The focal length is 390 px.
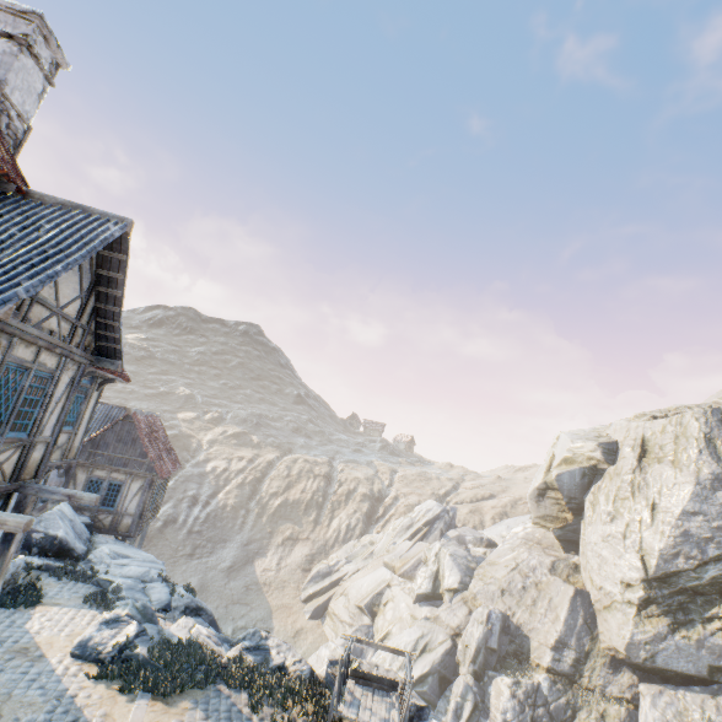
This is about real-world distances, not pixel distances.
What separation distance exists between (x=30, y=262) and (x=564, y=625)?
1208 inches

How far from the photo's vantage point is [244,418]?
7675 centimetres

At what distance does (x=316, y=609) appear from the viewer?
116 ft

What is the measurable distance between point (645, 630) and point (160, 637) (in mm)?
23257

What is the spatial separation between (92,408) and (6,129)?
27.1 feet

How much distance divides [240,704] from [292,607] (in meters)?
30.1

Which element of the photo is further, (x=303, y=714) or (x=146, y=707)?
(x=303, y=714)

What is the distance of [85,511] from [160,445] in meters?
4.92

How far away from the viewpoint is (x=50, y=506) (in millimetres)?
8383

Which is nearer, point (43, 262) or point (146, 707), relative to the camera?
point (43, 262)

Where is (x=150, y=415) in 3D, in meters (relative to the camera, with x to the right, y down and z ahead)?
(-13.03, 3.37, 24.33)

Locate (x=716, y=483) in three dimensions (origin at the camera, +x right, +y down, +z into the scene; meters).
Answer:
(18.44, 6.33, 20.60)

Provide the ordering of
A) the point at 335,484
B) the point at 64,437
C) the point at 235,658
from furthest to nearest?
the point at 335,484 → the point at 64,437 → the point at 235,658

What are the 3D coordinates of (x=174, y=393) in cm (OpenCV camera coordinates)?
(-3693, 642, 7797)

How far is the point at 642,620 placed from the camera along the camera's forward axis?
20924 mm

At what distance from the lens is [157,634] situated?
11.2 meters

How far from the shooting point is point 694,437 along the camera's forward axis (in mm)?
22483

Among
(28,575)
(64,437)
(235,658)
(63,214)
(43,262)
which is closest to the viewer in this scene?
(43,262)

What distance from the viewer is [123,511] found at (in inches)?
781

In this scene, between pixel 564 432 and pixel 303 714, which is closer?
pixel 303 714

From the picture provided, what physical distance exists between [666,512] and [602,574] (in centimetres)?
561

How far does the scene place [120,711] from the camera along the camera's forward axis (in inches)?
332

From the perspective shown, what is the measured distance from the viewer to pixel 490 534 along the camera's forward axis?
135ft
